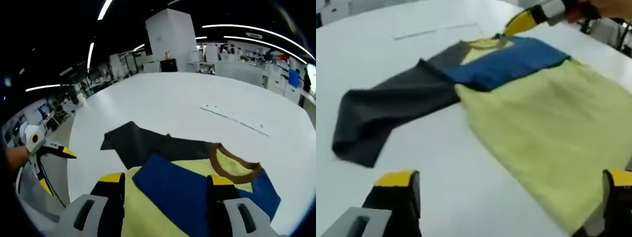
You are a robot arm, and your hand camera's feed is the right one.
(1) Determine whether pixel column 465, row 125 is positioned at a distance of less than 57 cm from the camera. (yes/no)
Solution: Yes.
